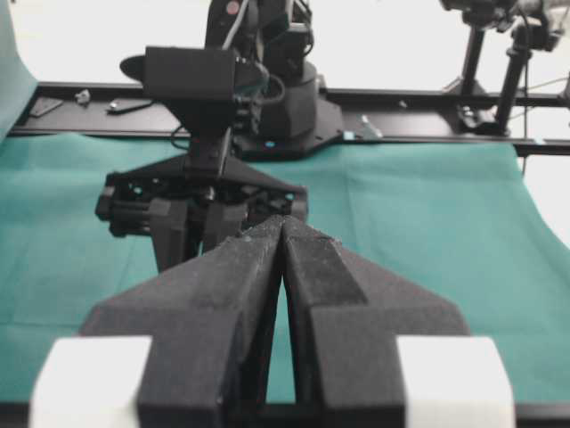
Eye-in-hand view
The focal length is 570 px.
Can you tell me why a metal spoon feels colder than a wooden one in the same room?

Metal conducts heat away from your hand faster than wood does, so it feels colder.

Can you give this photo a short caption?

A black robot arm stands over a table covered with a green cloth.

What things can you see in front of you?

robot arm, green cloth, dark frame, small tools

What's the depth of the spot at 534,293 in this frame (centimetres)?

Around 51.3 centimeters

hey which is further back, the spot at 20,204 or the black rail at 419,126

The black rail at 419,126

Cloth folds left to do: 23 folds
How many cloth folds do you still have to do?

I still have 23 folds left to do.

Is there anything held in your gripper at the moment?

no, nothing

